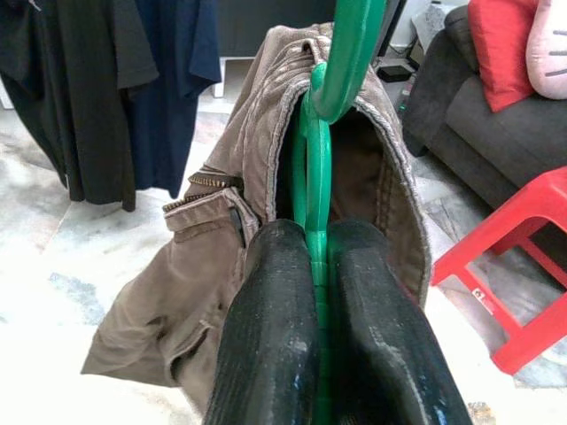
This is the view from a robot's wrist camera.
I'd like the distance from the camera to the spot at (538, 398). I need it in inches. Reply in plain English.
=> Relative to the camera, the spot at (538, 398) sits at a depth of 34.8 inches.
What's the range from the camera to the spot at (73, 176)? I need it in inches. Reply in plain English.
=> Measured from the camera, the spot at (73, 176) is 31.5 inches away.
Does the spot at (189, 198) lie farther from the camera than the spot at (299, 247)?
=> Yes
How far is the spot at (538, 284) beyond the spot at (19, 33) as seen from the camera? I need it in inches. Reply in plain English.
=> The distance from the camera to the spot at (538, 284) exceeds that to the spot at (19, 33) by 21.8 inches.
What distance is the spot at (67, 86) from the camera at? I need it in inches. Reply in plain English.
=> In camera coordinates, the spot at (67, 86) has a depth of 25.6 inches.
